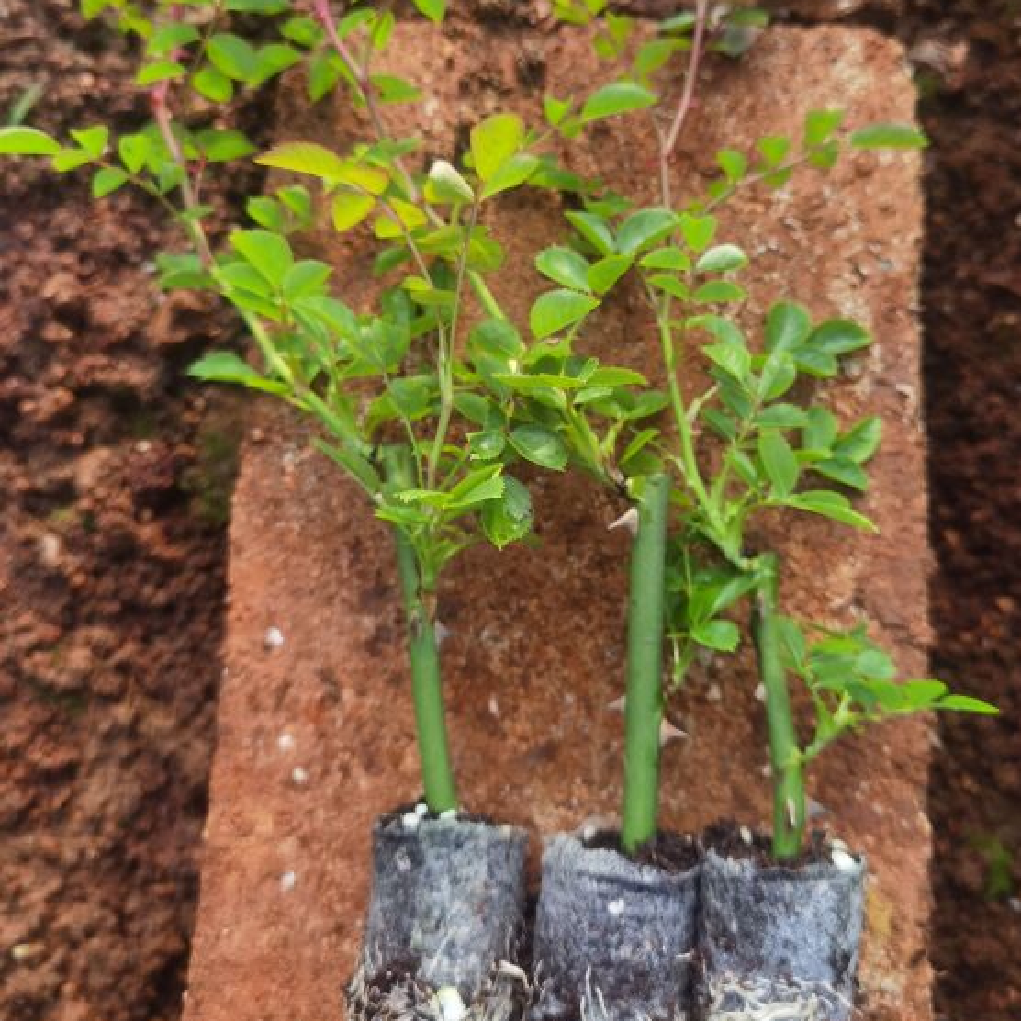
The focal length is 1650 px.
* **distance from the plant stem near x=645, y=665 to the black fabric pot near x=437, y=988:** 6.7 cm
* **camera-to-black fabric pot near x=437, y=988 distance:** 29.0 cm
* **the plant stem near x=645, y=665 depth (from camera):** 29.8 cm
